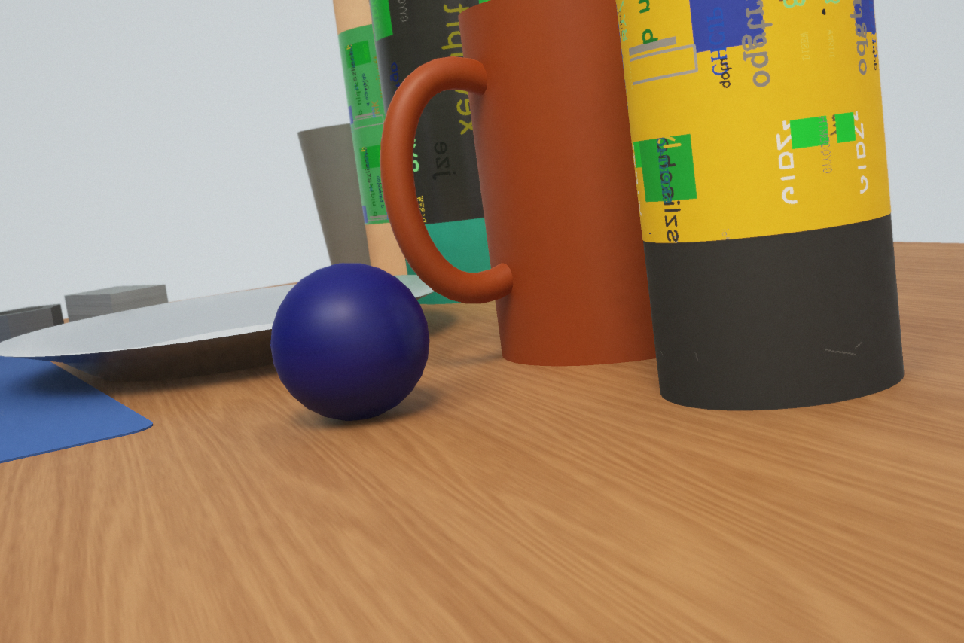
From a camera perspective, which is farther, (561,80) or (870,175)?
(561,80)

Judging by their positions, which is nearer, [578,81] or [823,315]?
[823,315]

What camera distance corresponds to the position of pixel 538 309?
35.1cm

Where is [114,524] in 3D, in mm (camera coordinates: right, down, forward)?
(-77, 42, 236)

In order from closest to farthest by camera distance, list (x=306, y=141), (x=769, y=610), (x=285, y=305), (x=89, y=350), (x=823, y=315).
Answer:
1. (x=769, y=610)
2. (x=823, y=315)
3. (x=285, y=305)
4. (x=89, y=350)
5. (x=306, y=141)

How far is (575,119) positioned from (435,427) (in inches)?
4.15

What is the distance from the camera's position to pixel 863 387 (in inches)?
10.25

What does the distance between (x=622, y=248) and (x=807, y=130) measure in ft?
0.309

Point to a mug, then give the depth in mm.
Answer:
[537,181], 342 mm

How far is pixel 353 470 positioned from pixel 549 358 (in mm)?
111

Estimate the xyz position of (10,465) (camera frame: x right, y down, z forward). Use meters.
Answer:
(-0.129, 0.039, 0.310)

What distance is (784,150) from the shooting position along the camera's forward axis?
0.821 ft

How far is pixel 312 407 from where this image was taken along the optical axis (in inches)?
11.78

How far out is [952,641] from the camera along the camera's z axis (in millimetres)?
136

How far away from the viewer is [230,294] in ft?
1.854

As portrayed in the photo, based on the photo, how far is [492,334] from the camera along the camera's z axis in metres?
0.435

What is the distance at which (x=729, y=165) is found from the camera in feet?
0.832

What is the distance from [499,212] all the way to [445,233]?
19.5cm
